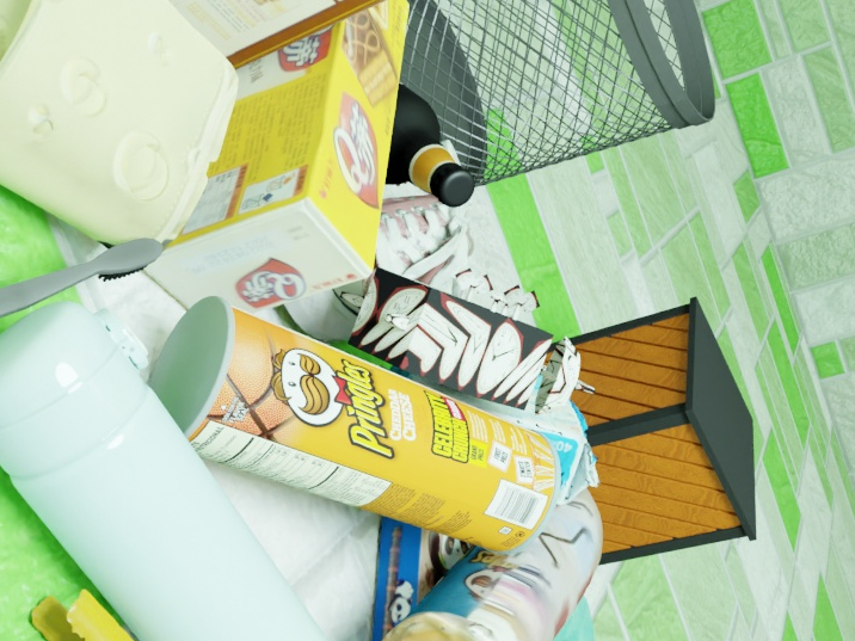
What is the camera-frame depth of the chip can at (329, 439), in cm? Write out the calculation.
Edges: (160, 356), (543, 520)
Actual size across the line of sight ≈ 21.8 cm
Size in pixels = √((543 - 160)² + (520 - 356)²) = 417 px
Focal length ≈ 1100 px
Distance = focal length · actual size / size in pixels = 1100 · 21.8 / 417 = 57.5 cm
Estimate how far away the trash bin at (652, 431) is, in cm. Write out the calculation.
Edges: (647, 315), (687, 546)
Actual size across the line of sight ≈ 19.2 cm
Size in pixels = √((687 - 647)² + (546 - 315)²) = 234 px
Distance = focal length · actual size / size in pixels = 1100 · 19.2 / 234 = 90.3 cm
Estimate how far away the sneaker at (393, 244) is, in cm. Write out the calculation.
Edges: (432, 196), (310, 334)
Actual size across the line of sight ≈ 12.3 cm
Size in pixels = √((432 - 310)² + (334 - 196)²) = 184 px
Distance = focal length · actual size / size in pixels = 1100 · 12.3 / 184 = 73.5 cm
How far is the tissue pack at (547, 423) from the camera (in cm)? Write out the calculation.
Edges: (455, 392), (564, 502)
Actual size across the line of sight ≈ 10.1 cm
Size in pixels = √((564 - 455)² + (502 - 392)²) = 155 px
Distance = focal length · actual size / size in pixels = 1100 · 10.1 / 155 = 71.7 cm
